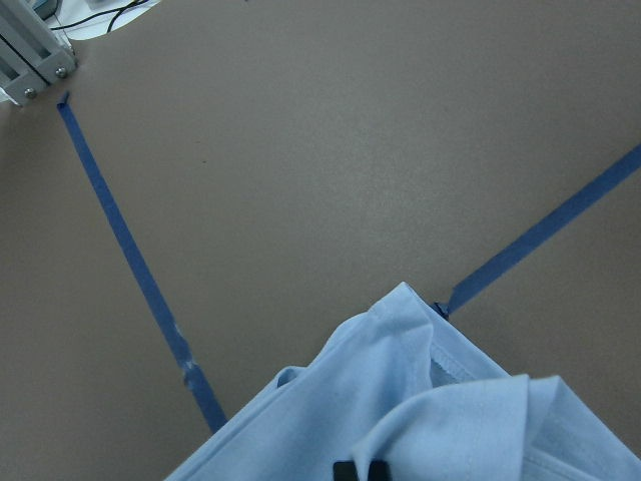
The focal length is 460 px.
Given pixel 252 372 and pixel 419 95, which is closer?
pixel 252 372

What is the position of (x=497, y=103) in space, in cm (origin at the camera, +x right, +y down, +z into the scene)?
(10.9, -8.4, 28.7)

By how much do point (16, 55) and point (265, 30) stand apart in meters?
0.210

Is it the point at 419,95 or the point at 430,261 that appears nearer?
the point at 430,261

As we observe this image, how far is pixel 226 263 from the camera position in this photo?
284mm

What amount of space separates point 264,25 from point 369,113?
14.5 centimetres

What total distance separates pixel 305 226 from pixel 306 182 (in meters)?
0.033

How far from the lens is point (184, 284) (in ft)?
0.932

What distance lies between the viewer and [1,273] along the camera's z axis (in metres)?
0.330

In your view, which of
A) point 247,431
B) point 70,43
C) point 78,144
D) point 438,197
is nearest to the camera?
point 247,431

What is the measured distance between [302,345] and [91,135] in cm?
26.1

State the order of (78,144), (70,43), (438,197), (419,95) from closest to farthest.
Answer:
1. (438,197)
2. (419,95)
3. (78,144)
4. (70,43)

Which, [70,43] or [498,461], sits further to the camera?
[70,43]

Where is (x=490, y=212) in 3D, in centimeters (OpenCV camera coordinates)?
(9.2, -1.4, 25.3)

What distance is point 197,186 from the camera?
0.320m

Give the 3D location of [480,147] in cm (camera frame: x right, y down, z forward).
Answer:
(9.4, -5.4, 27.5)

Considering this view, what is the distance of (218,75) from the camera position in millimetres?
371

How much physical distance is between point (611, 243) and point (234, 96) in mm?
268

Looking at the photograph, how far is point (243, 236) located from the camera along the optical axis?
28.9 cm

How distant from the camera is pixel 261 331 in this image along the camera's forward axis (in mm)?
255

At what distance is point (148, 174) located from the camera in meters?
0.338

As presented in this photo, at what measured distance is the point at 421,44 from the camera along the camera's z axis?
12.92 inches
